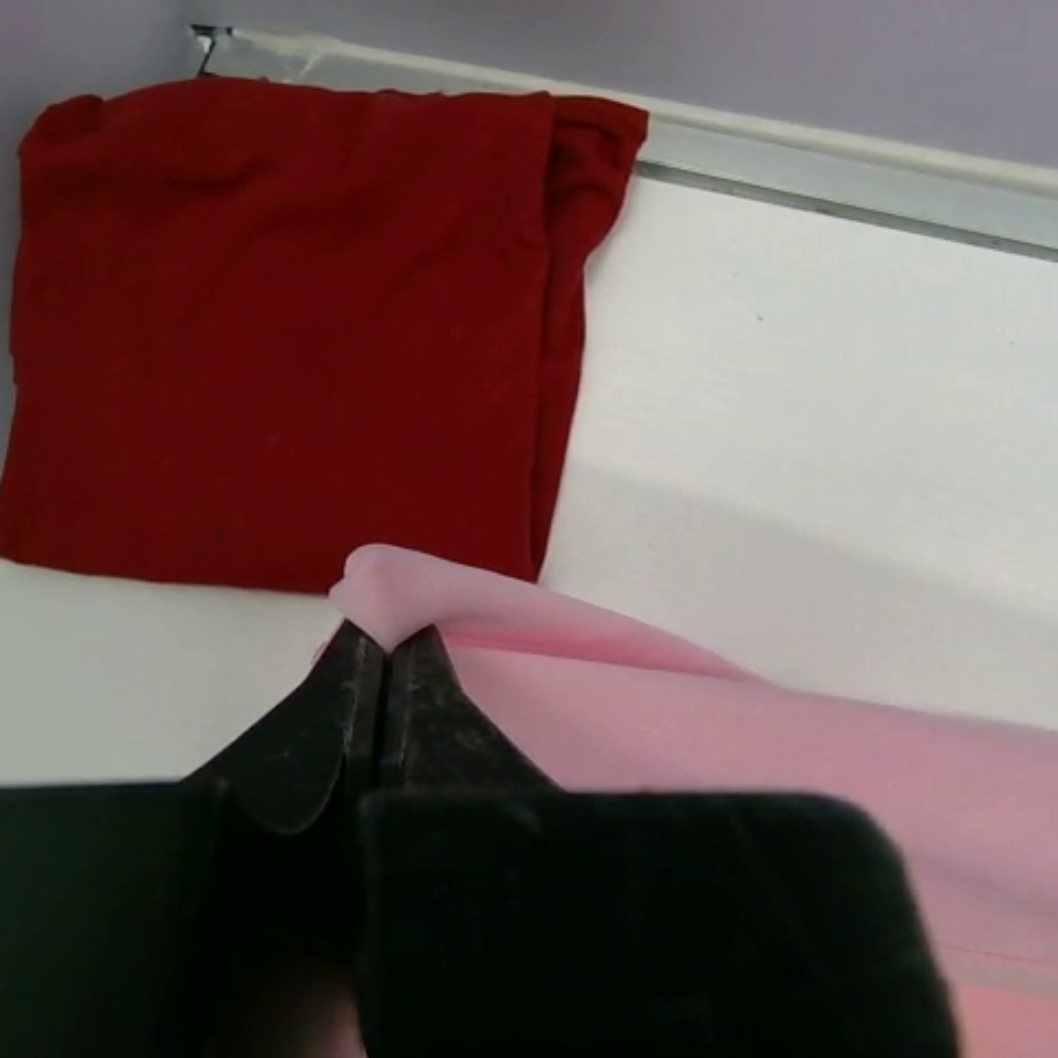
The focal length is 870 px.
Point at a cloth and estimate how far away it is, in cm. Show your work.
Position in the image: (298, 303)
Edges: (14, 316), (581, 353)
Span in the image = √((581 − 14)² + (353 − 316)²) = 568 px
Actual span ≈ 24.9 cm
Distance = focal length × actual span ÷ span in the image = 870 × 24.9 ÷ 568 = 38.1 cm
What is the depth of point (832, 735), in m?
0.29
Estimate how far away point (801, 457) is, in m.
0.33
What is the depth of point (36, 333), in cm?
37.8
